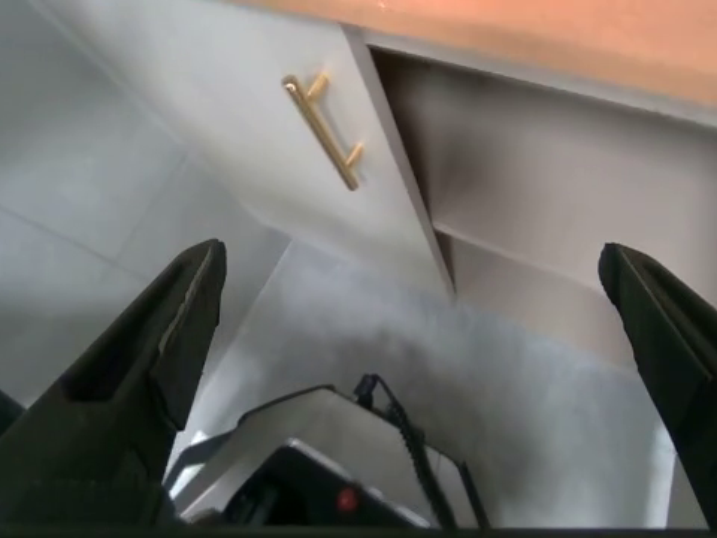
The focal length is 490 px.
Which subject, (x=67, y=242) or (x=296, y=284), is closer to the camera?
(x=67, y=242)

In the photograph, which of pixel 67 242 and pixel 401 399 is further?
pixel 401 399

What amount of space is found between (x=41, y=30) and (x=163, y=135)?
7.46 inches

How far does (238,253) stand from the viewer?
934 mm

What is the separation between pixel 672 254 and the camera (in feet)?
1.656

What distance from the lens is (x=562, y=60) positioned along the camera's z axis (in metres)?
0.222

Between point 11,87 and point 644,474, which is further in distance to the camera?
point 644,474

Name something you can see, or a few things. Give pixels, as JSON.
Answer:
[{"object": "gold handle", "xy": [323, 132]}]

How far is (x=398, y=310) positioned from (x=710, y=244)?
59.8cm

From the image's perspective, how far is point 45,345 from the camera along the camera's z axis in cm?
70.3

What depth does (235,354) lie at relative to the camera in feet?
3.677

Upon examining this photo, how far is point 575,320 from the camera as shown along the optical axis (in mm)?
802

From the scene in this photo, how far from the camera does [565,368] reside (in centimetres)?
86.4

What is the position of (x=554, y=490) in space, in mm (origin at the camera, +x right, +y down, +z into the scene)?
(335, 377, 813)

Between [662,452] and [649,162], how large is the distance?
19.93 inches

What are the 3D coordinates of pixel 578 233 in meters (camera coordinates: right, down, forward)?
(0.252, -0.040, 0.545)

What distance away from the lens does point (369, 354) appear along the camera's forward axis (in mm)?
1006

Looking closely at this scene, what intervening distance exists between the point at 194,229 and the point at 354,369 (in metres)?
0.425
